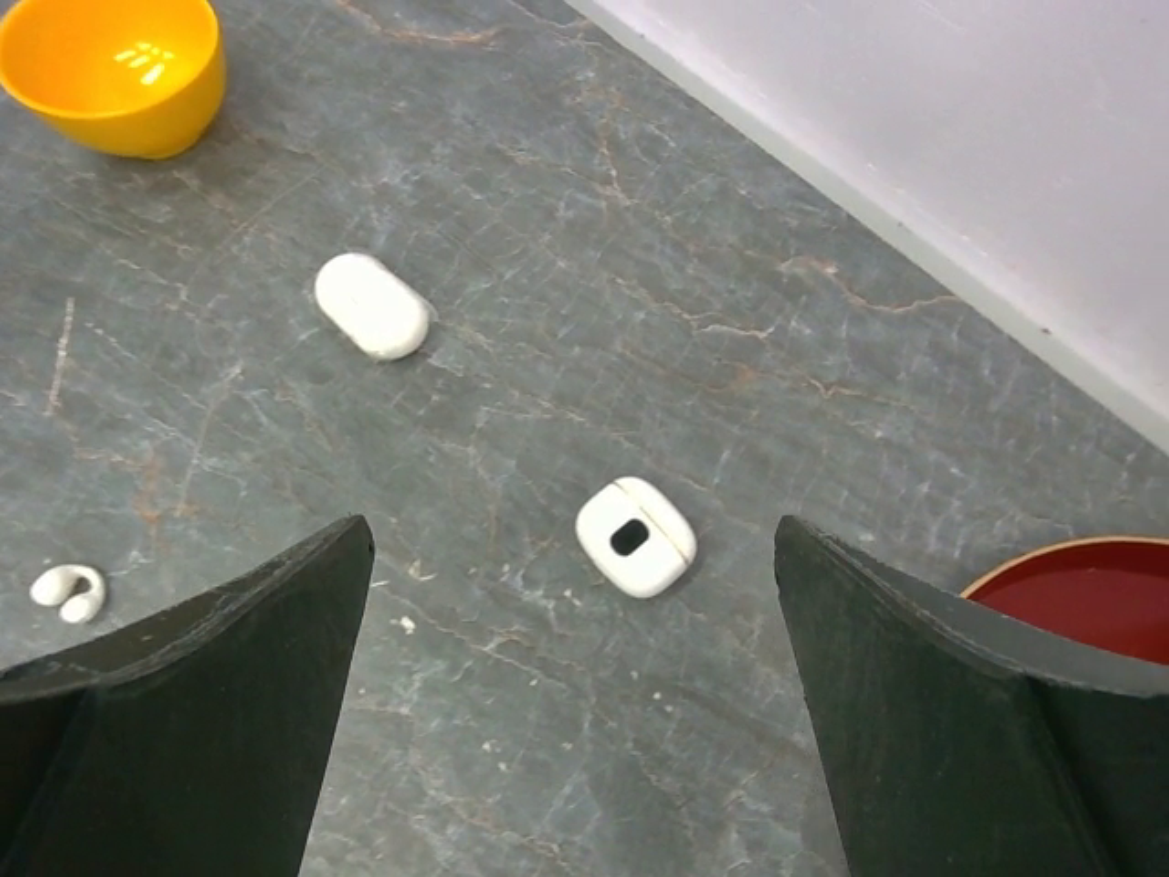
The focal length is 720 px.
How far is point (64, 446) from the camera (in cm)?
34.5
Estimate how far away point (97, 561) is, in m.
0.325
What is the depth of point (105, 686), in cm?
7.0
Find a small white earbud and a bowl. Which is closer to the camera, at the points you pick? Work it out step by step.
Small white earbud: pixel (70, 585), depth ≈ 31.3 cm
Bowl: pixel (123, 73), depth ≈ 41.0 cm
Comparison: 31.3 < 41.0
Answer: small white earbud
